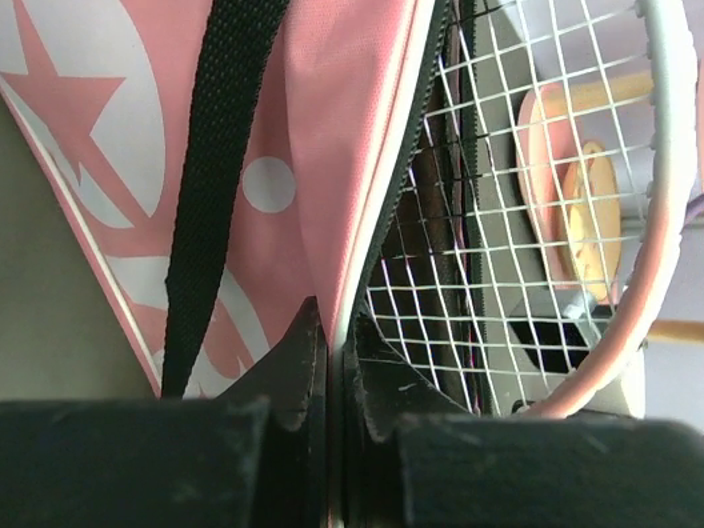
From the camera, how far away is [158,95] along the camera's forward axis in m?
0.153

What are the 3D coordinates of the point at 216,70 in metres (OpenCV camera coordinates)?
(-0.034, -0.049, 0.129)

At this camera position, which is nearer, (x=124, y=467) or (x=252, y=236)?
(x=124, y=467)

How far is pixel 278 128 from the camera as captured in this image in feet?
0.441

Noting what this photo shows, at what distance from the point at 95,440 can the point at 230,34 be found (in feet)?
0.375

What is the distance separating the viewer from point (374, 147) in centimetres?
10.3

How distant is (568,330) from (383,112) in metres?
0.204

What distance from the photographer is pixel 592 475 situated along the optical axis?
32mm

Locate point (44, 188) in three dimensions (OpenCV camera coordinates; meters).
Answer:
(-0.139, -0.034, 0.228)

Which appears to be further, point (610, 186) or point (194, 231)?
point (610, 186)

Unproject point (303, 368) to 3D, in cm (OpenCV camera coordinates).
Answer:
(-0.9, 1.9, 9.4)

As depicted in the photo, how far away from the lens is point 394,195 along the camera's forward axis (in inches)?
4.13

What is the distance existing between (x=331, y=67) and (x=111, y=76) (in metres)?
0.084

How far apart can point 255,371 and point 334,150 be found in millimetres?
49

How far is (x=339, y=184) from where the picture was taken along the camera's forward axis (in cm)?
11.0

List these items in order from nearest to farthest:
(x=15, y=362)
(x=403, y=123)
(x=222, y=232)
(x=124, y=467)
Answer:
(x=124, y=467) < (x=403, y=123) < (x=222, y=232) < (x=15, y=362)

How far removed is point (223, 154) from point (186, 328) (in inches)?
2.67

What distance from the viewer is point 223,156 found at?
140 mm

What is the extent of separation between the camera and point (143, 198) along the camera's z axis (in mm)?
177

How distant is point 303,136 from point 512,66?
1.807ft

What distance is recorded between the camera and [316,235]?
4.67 inches

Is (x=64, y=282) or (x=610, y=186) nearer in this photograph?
(x=64, y=282)

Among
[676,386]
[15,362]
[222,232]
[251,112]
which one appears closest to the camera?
[251,112]
